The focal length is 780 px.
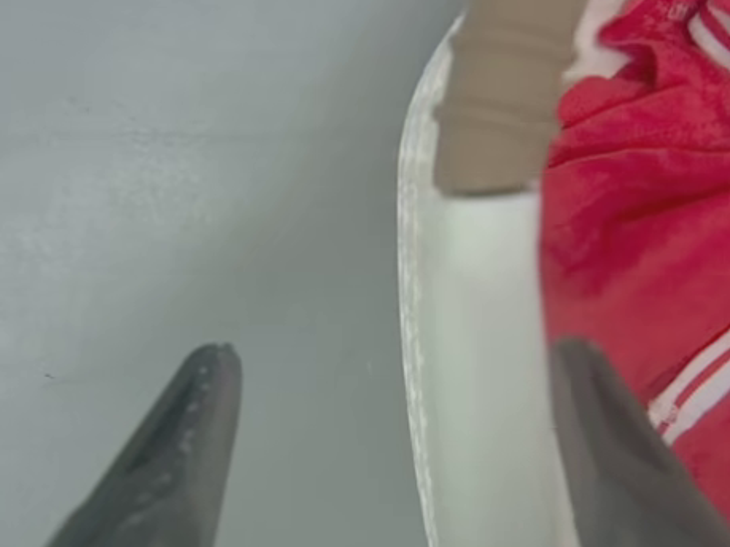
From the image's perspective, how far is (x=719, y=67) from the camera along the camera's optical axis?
0.689 feet

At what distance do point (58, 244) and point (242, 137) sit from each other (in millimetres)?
61

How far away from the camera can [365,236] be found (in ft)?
0.797

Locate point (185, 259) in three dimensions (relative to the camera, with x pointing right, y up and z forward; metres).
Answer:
(-0.052, 0.004, 0.232)

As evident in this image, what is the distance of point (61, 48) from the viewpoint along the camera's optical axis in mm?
234

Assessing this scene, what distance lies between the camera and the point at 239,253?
0.233m

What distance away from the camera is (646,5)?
0.212 metres

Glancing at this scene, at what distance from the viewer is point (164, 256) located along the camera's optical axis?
0.232 metres

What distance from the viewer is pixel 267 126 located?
9.28 inches

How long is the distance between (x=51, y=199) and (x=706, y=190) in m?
0.186

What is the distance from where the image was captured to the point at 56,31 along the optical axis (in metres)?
0.233

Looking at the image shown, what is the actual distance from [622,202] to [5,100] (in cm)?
18.0

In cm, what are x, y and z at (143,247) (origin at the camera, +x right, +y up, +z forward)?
(-6.4, 0.7, 23.2)

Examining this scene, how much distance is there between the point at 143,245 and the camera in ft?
0.763

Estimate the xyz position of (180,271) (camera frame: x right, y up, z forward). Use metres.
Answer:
(-0.053, 0.001, 0.232)
